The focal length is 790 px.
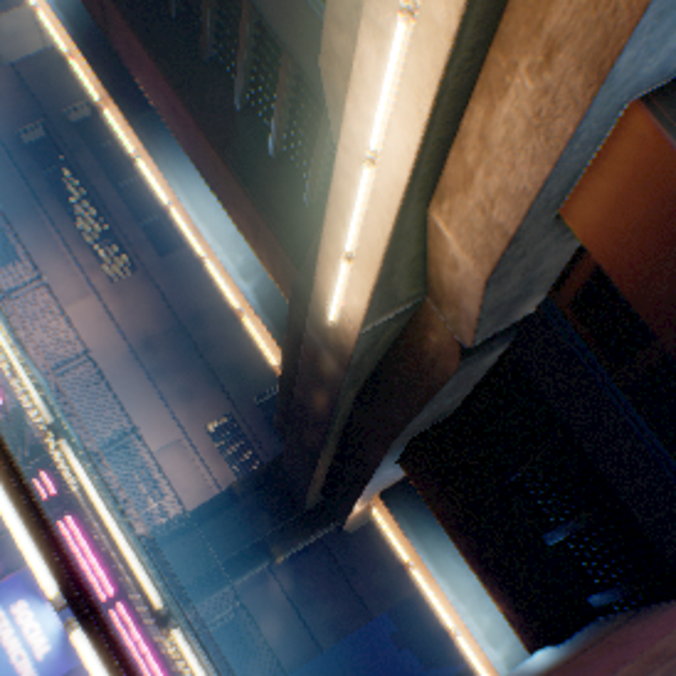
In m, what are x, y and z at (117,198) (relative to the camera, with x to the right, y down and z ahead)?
(-12.61, -7.50, 46.27)

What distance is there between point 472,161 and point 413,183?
0.86 metres

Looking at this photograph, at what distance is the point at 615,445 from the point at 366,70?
30.1ft

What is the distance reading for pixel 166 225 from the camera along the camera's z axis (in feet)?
155

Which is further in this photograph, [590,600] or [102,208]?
[102,208]

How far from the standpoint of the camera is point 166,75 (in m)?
23.0

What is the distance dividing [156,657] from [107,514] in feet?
31.5

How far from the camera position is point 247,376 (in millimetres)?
42458

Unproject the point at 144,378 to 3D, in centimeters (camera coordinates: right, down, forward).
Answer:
(-1034, 236, 4168)

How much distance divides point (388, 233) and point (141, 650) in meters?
10.3

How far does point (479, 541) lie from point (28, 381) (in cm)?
1296

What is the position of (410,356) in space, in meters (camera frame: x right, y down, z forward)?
(1.46, 0.49, 16.54)

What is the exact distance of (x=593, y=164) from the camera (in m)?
10.1

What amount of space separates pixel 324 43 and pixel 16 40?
46384 mm

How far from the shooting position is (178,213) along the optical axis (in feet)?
93.7

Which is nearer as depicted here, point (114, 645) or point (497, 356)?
point (114, 645)

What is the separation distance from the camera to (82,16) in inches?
1204

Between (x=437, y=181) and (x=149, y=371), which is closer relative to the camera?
(x=437, y=181)

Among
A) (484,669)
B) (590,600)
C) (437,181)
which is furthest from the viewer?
(484,669)

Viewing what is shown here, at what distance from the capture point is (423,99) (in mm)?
9931

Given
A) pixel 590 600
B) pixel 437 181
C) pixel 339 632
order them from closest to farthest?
pixel 437 181, pixel 590 600, pixel 339 632

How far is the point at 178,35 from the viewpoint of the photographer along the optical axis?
23.6 m

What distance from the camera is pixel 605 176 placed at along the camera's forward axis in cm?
1004
